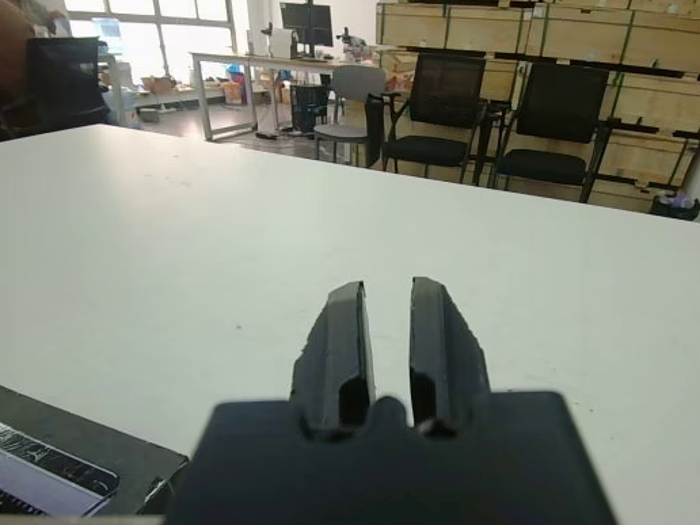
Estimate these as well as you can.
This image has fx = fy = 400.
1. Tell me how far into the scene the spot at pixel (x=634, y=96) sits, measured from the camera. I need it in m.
2.238 m.
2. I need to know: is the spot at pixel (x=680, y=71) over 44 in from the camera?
yes
